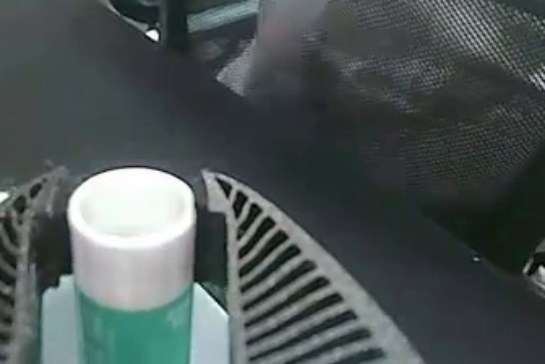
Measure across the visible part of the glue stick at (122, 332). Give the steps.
Real size ≈ 2.0 cm
Edges: (78, 332), (190, 332)
Apparent size = 190 − 78 = 112 px
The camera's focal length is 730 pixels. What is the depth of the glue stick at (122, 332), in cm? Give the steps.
Depth = focal length × real size ÷ apparent size = 730 × 2.0 ÷ 112 = 13.0 cm
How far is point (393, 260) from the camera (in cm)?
45.8
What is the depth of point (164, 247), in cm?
11.8
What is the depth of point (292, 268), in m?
0.106
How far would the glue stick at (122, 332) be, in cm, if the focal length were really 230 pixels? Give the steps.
Depth = focal length × real size ÷ apparent size = 230 × 2.0 ÷ 112 = 4.1 cm
